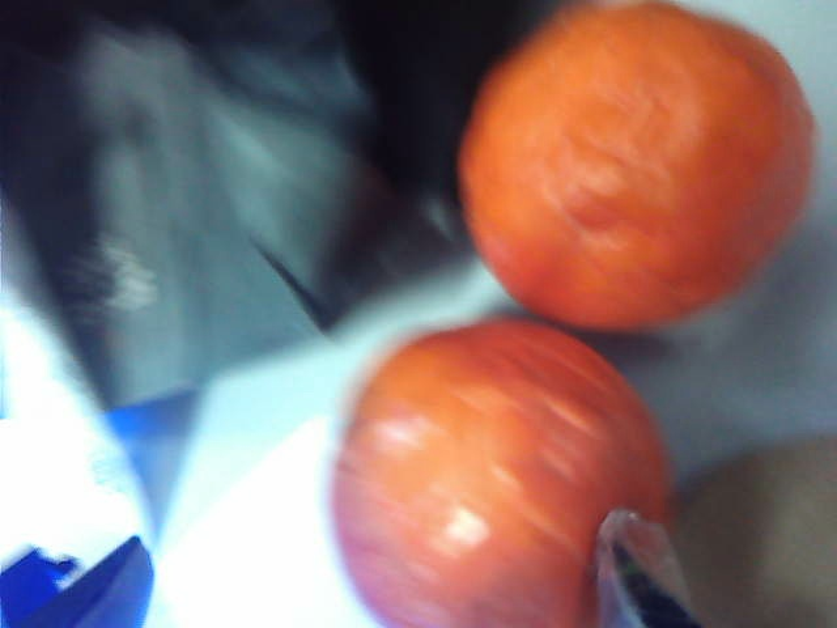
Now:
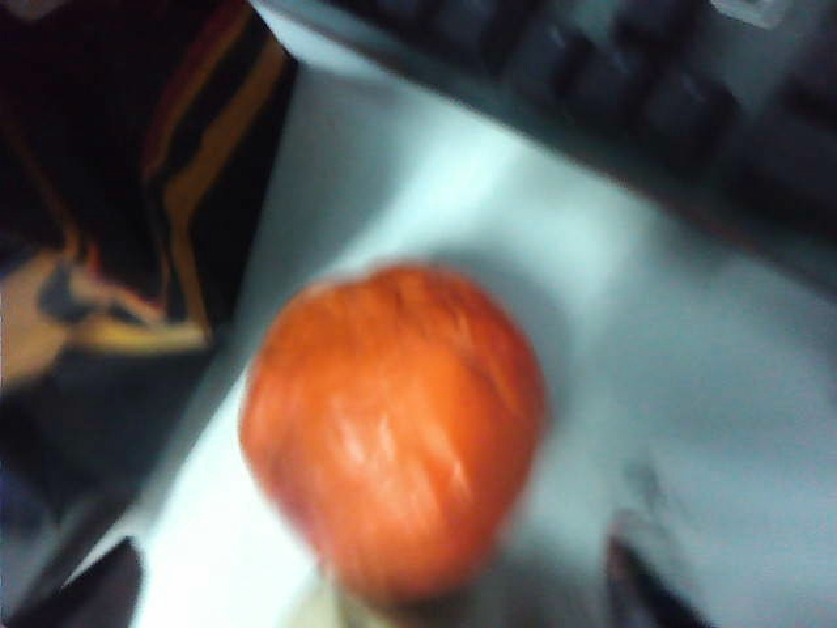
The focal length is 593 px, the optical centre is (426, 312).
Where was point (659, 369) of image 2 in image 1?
out of view
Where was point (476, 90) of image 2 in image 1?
out of view
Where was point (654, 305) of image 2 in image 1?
out of view
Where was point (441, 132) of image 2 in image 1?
out of view
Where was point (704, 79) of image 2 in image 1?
out of view
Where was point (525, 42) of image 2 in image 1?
out of view
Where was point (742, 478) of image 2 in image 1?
out of view
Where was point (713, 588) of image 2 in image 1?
out of view
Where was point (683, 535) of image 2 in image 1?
out of view
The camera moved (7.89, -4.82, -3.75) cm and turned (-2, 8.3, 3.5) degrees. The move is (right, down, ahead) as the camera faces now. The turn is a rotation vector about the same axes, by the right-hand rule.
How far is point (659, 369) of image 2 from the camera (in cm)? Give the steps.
Same point in image 1: out of view, so can't triangulate
Depth by eye ≈ 16.9 cm
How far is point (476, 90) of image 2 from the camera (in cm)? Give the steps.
Same point in image 1: out of view, so can't triangulate
Depth by eye ≈ 18.2 cm
